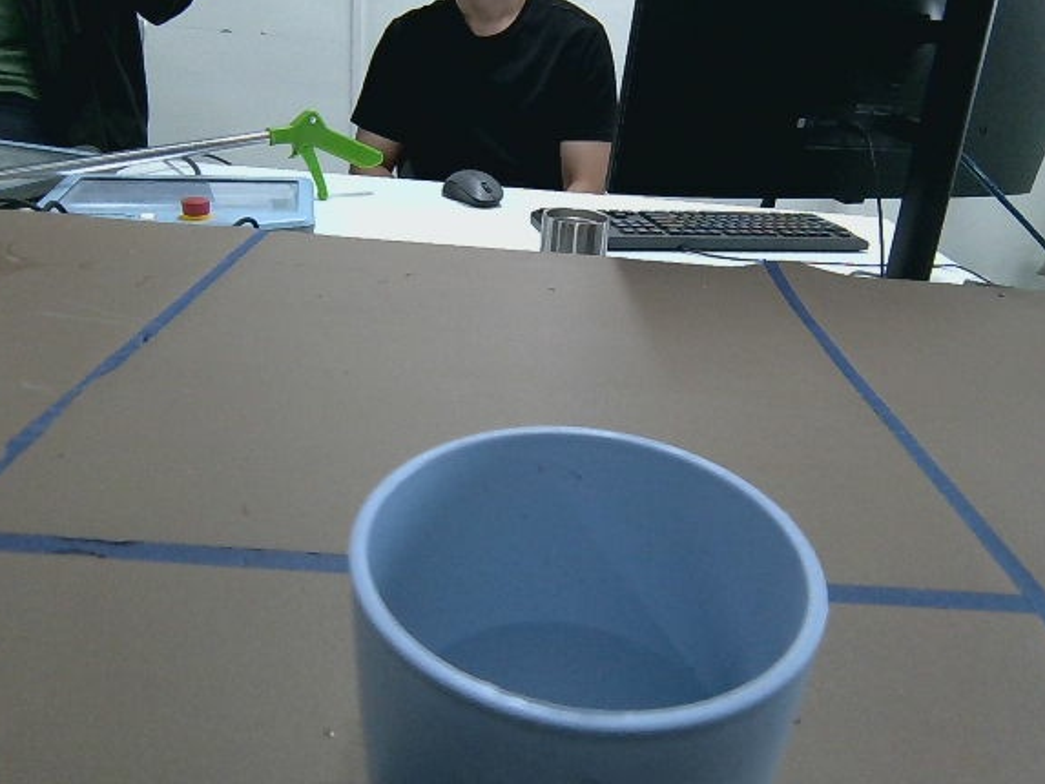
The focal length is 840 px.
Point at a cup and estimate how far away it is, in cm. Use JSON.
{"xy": [588, 606], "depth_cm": 18.5}
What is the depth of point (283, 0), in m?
2.369
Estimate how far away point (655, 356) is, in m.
0.493
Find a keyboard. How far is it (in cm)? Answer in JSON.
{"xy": [633, 228], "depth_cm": 109.0}
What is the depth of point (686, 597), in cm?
17.3
